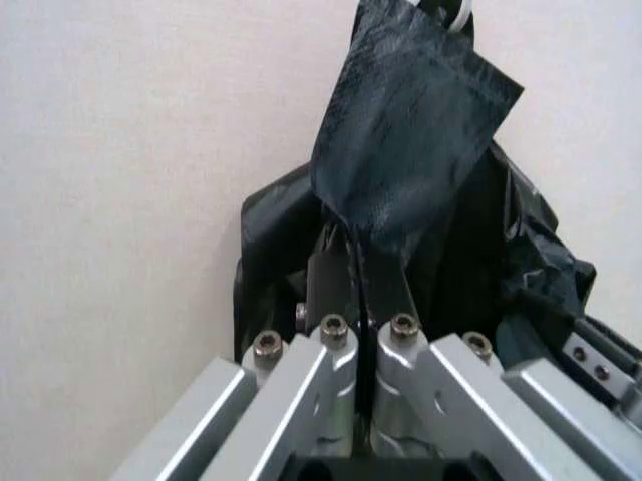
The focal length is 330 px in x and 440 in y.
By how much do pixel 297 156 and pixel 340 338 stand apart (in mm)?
166

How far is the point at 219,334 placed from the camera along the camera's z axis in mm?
268

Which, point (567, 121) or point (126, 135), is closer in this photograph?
point (126, 135)

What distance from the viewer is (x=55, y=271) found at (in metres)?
0.222

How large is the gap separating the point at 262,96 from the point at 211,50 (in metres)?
0.038

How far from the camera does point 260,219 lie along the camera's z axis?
0.231 metres

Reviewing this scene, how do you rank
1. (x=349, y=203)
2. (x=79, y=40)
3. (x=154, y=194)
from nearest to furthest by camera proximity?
(x=349, y=203) < (x=79, y=40) < (x=154, y=194)

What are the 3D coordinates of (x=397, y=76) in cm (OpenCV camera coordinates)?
(2.8, -4.6, 11.9)

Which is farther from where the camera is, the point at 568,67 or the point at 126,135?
the point at 568,67

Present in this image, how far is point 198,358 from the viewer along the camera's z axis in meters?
0.270

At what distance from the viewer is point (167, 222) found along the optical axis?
23.1 cm

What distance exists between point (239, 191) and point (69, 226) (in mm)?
113

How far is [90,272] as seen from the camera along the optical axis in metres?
0.228

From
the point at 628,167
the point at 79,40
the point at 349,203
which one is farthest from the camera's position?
the point at 628,167

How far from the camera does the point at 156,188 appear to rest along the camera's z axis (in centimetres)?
22.3

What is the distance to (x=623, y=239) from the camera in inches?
14.11

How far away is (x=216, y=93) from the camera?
0.214 meters

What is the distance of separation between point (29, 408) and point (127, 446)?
0.244 ft

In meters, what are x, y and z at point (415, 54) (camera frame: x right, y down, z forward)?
(0.034, -0.051, 0.117)

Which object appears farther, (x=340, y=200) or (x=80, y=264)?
(x=80, y=264)

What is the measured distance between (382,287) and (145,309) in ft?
0.682

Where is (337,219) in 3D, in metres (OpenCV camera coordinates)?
(0.007, -0.008, 0.140)

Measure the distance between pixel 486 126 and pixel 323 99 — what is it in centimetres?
13.3
